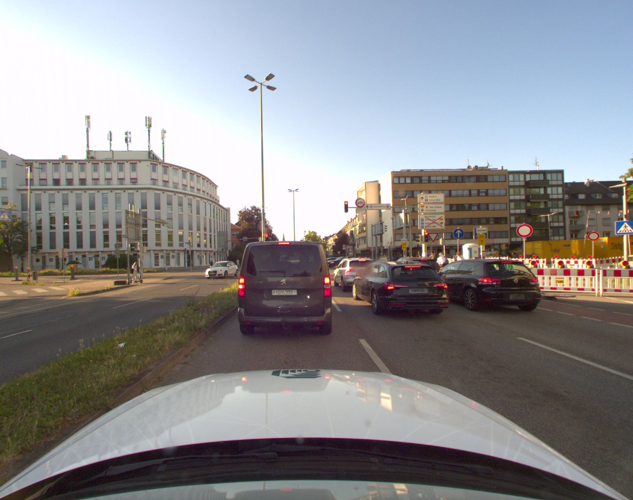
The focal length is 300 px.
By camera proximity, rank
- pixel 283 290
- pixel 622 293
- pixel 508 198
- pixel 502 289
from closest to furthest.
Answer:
1. pixel 283 290
2. pixel 502 289
3. pixel 622 293
4. pixel 508 198

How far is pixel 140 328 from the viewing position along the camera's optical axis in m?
5.56

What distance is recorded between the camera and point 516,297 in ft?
27.4

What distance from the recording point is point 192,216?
62.5 meters

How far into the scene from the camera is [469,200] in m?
62.7

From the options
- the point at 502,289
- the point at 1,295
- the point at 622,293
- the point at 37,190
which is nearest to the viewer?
the point at 502,289

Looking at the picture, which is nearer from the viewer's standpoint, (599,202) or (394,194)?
(394,194)

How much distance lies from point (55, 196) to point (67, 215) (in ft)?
13.0

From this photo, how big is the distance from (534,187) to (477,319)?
7118cm

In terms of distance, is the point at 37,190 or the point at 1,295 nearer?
the point at 1,295

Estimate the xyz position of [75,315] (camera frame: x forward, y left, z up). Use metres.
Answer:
(8.38, 7.30, -1.96)

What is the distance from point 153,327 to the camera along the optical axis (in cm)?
567

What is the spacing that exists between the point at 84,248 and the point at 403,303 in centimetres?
6470

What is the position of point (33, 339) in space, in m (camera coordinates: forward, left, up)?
(5.57, 5.79, -1.81)

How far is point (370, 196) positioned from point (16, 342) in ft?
218

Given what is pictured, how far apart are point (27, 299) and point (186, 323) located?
15613 mm

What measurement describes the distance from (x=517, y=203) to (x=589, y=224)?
51.0 feet

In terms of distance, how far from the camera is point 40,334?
6142 millimetres

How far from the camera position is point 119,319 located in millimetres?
7488

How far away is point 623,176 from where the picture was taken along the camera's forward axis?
18.8 m

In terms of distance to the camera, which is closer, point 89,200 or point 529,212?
point 89,200

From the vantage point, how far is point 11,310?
10119 millimetres

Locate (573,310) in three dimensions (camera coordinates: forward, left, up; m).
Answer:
(8.90, -7.05, -1.67)
